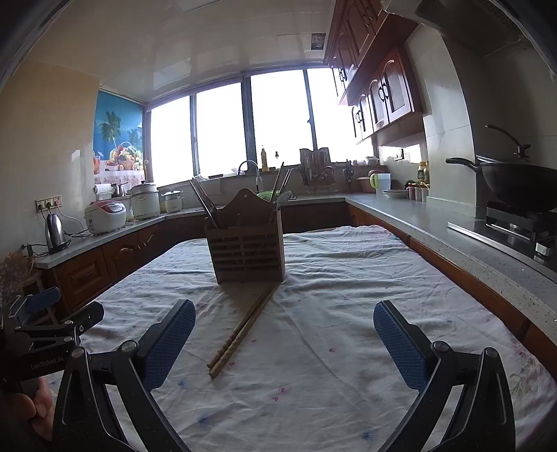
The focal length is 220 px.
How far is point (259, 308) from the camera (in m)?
0.319
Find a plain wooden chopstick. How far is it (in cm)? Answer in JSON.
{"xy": [265, 295], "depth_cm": 36.2}
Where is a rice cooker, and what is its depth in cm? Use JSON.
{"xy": [146, 206], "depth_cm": 151.8}
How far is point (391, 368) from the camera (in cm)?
17.1
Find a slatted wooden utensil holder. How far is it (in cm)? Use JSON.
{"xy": [246, 250], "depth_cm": 40.6}
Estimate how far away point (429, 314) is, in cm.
24.2
